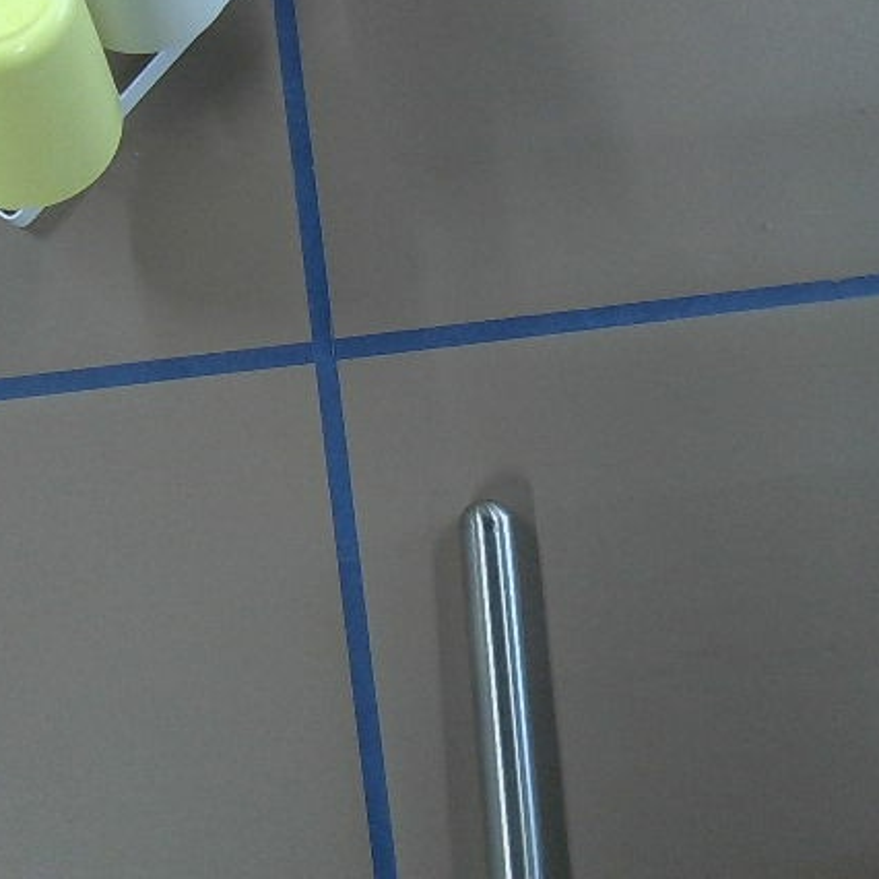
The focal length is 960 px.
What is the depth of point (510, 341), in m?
0.430
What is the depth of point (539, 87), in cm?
43.9
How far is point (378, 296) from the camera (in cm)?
43.0
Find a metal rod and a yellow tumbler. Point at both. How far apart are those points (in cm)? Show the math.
Metal rod: at (487, 523), depth: about 40.8 cm
Yellow tumbler: at (5, 93), depth: about 29.3 cm
Gap in the image plane: about 21.6 cm
Depth gap = 40.8 - 29.3 = 11.5 cm
Straight-line distance = sqrt(gap in the image plane^2 + depth gap^2) = sqrt(21.6^2 + 11.5^2) = 24.5 cm
